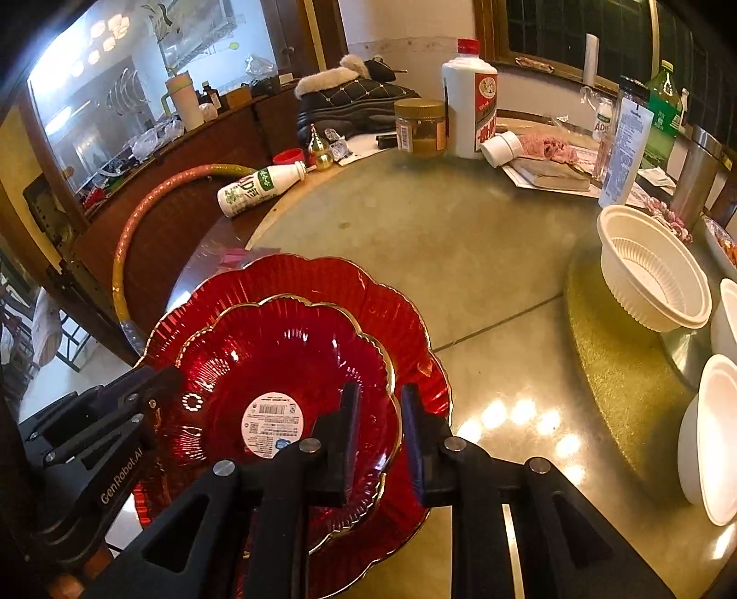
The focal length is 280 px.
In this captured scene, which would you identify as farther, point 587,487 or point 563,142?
point 563,142

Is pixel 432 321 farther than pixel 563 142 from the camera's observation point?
No

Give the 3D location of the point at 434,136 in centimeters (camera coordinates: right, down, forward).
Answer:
(7.9, -24.5, 32.2)

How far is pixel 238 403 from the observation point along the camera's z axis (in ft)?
0.552

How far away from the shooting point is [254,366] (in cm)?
18.0

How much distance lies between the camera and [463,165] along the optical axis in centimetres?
37.7

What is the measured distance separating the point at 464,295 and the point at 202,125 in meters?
1.152

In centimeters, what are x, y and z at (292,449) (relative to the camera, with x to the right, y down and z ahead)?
(-2.4, 3.8, 7.3)

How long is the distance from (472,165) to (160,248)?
1006mm

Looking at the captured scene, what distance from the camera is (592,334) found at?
0.590 feet

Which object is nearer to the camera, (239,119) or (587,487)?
(587,487)

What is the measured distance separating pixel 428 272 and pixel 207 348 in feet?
0.658

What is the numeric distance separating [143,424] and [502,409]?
21.5 cm

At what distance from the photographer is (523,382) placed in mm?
191

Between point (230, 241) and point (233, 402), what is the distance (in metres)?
0.272

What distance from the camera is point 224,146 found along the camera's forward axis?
0.862m

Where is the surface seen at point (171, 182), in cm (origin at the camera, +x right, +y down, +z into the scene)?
(-71.6, -47.3, 71.8)

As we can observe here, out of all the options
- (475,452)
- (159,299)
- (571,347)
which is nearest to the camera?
(475,452)

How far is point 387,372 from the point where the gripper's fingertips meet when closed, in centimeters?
1.7

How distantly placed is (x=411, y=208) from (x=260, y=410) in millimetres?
273

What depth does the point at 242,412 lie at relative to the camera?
6.49 inches

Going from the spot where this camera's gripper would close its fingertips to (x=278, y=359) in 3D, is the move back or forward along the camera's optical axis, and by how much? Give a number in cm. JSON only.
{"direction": "forward", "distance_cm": 5.0}

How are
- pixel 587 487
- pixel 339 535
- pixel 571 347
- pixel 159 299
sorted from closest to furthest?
pixel 339 535 < pixel 587 487 < pixel 571 347 < pixel 159 299

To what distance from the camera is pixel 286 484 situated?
5.9cm

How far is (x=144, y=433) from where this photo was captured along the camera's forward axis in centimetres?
8.1

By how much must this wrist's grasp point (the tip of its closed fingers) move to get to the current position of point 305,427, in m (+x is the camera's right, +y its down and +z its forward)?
(-0.043, 0.028, 0.026)

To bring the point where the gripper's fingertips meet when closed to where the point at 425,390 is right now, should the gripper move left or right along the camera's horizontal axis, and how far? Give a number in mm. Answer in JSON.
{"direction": "right", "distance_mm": 21}
